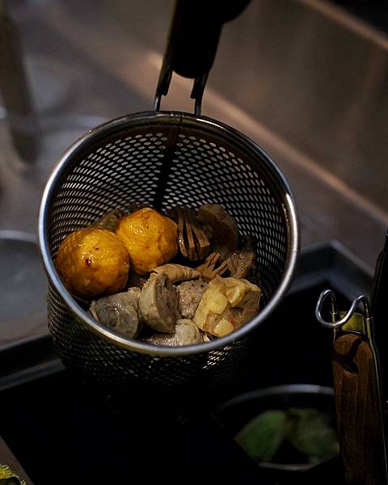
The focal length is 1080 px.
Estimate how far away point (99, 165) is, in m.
0.602
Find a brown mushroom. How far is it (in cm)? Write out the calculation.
Pixel: (219, 228)
Opposite edges: (206, 204), (231, 251)
Size in pixels = √((231 − 206)² + (251 − 204)²) = 53 px
True size ≈ 3.1 cm
Distance from the camera = focal length × true size ÷ size in pixels = 1080 × 3.1 ÷ 53 = 63.2 cm
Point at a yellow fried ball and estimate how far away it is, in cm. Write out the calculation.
Pixel: (93, 263)
Opposite edges: (58, 250), (127, 275)
Size in pixels = √((127 − 58)² + (275 − 250)²) = 73 px
True size ≈ 3.9 cm
Distance from the camera = focal length × true size ÷ size in pixels = 1080 × 3.9 ÷ 73 = 57.7 cm
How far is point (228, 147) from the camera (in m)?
0.598
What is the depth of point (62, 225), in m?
0.593
